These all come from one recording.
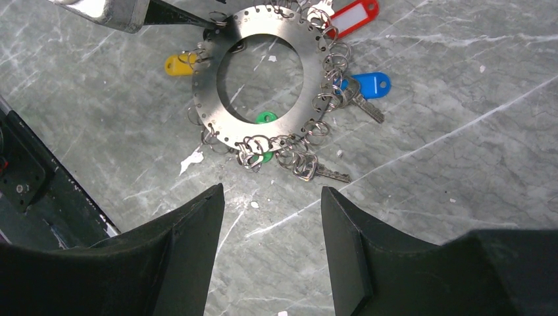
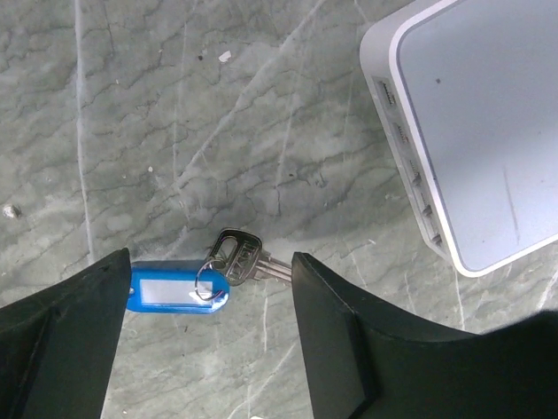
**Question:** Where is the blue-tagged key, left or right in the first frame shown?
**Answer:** Right

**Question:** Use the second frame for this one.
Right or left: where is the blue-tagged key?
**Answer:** Left

